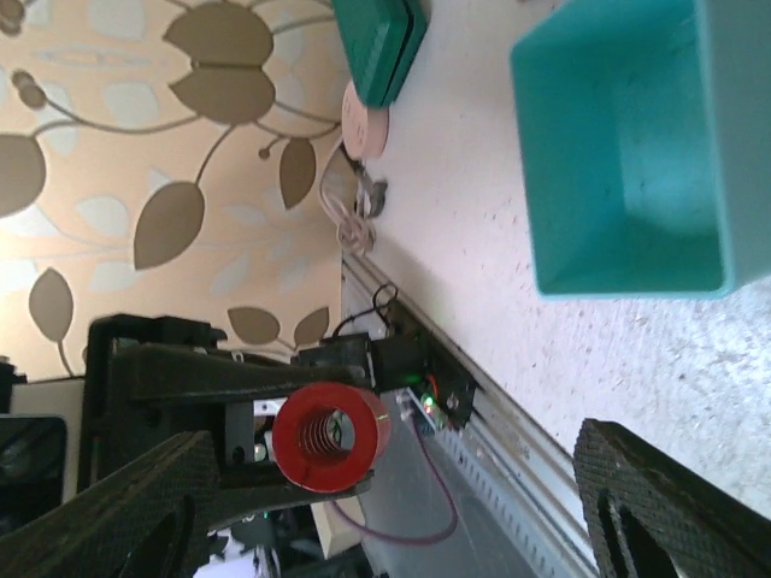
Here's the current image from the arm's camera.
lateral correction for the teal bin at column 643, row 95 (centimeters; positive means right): 14.4
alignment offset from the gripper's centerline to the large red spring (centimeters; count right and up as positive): (-2.1, -3.2)
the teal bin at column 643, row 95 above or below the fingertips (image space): above
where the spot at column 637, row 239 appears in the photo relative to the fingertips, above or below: above
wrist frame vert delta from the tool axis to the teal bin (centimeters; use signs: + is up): 5.1
